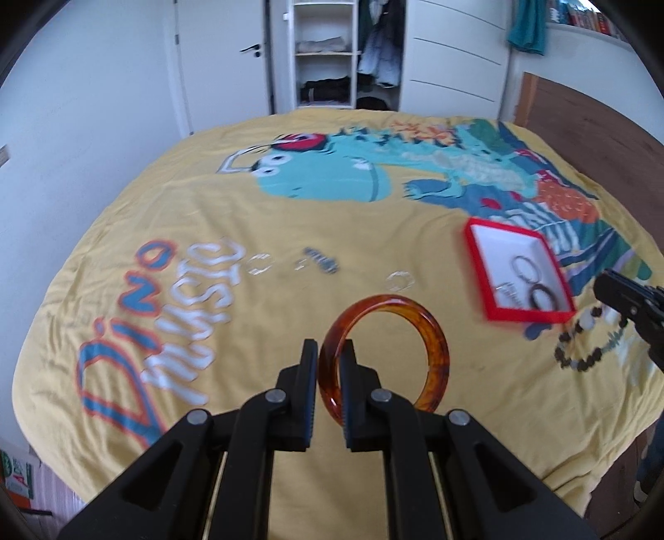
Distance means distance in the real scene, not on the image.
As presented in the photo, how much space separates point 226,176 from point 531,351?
758 millimetres

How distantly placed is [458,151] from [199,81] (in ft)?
6.708

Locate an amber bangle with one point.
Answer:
[431, 332]

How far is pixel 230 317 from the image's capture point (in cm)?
32.8

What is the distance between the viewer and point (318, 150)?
2.249 ft

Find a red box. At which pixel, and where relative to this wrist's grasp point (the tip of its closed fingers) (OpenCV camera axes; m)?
(475, 251), offset (0.250, -0.083, 0.253)

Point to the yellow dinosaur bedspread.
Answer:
(290, 216)

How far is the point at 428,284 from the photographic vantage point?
368 millimetres

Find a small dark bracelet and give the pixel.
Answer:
[321, 259]

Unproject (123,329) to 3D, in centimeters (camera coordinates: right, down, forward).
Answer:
(-31.5, 7.5, 29.1)

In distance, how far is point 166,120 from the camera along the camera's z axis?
1530mm

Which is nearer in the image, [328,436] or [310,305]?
[328,436]

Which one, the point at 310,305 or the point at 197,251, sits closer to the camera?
the point at 310,305

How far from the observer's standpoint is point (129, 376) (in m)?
0.249

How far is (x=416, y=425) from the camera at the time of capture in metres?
0.061

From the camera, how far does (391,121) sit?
954 mm

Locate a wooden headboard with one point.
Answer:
(589,116)

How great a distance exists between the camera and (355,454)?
0.218 metres

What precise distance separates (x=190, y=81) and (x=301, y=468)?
2.494m

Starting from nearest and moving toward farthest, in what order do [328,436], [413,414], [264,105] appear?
[413,414]
[328,436]
[264,105]

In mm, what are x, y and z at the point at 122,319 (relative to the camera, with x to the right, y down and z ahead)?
(-327, 62, 303)

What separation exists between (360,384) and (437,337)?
0.066 m
